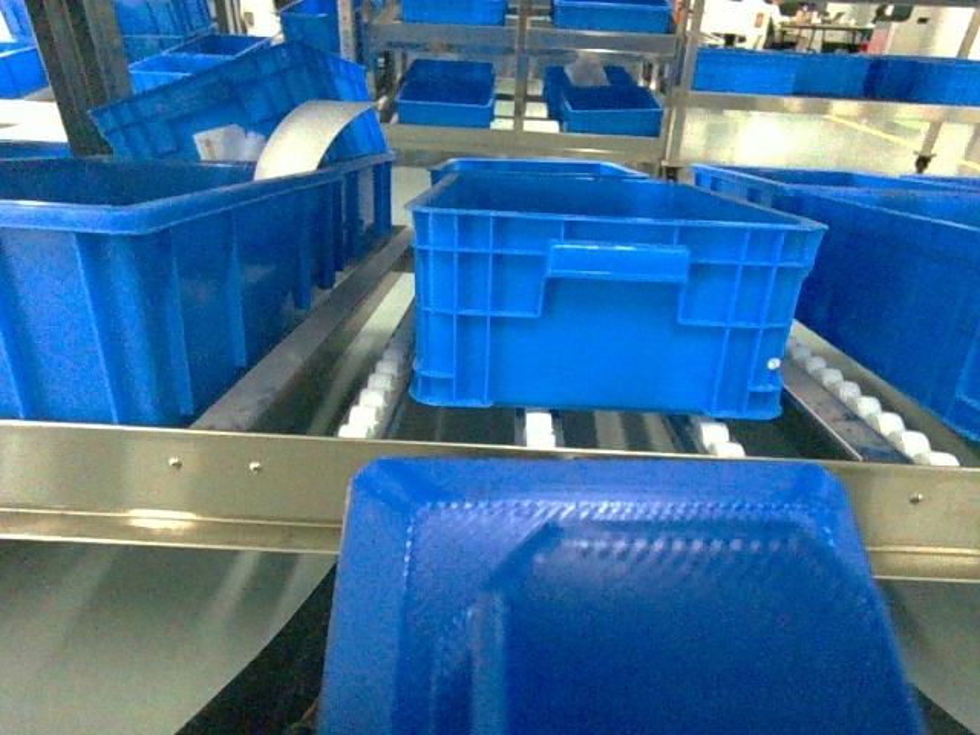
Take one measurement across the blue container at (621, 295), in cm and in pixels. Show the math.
Actual span ~ 28.8 cm
Edge pixels: (417, 287), (793, 302)
Span in the image = sqrt((793 - 417)**2 + (302 - 287)**2) = 376 px
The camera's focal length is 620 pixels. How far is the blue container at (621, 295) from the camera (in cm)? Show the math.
Depth = focal length * actual span / span in the image = 620 * 28.8 / 376 = 47.5 cm
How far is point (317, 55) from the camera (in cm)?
86.2
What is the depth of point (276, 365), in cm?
53.8
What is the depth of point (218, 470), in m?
0.42
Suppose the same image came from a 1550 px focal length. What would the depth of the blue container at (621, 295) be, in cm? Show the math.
Depth = focal length * actual span / span in the image = 1550 * 28.8 / 376 = 118.7 cm
